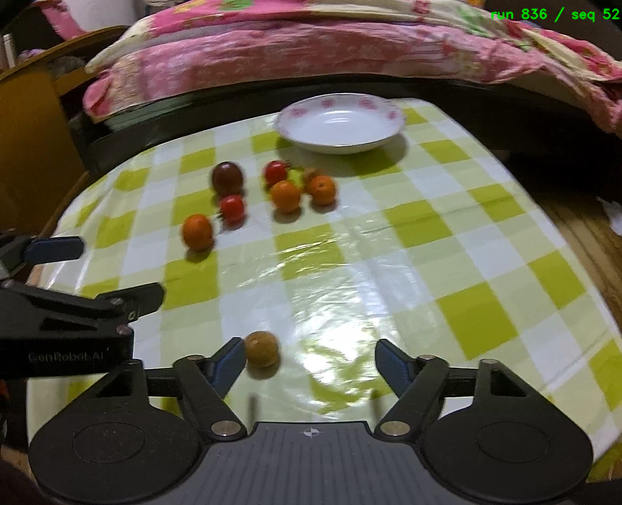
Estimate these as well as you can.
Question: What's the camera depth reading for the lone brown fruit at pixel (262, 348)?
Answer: 0.187 meters.

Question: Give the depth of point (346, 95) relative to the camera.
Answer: 0.410 meters.

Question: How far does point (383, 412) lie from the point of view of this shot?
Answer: 0.171 meters.

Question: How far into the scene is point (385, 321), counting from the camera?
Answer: 0.213 meters.

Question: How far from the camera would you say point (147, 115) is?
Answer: 0.414 meters.

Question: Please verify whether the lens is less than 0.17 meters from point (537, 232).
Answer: No.

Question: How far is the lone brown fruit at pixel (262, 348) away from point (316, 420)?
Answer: 0.061 meters.

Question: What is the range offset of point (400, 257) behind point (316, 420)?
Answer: 0.076 meters.

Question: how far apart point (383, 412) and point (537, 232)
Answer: 0.253 meters.

